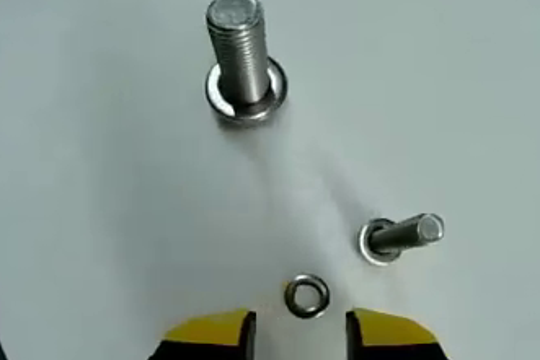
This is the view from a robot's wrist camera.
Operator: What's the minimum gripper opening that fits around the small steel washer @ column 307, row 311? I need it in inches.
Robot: 0.8 in
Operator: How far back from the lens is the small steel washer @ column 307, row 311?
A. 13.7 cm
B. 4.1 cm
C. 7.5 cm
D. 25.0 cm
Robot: A.
